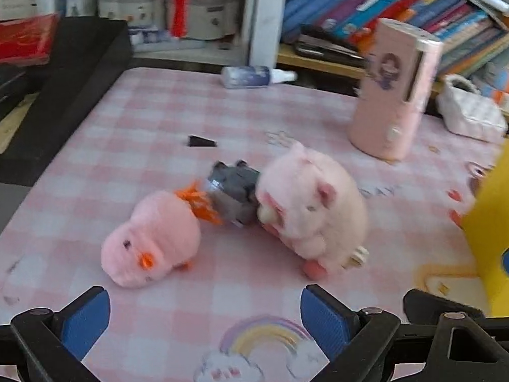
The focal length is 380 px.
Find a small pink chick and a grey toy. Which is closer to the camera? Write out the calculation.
Small pink chick: at (150, 239), depth ≈ 25.2 cm
Grey toy: at (231, 191), depth ≈ 29.6 cm
Depths: 25.2 < 29.6
Answer: small pink chick
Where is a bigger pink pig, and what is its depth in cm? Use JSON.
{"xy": [312, 214], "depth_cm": 24.2}
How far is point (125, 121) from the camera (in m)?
0.454
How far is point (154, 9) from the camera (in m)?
0.682
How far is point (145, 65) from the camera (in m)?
0.616
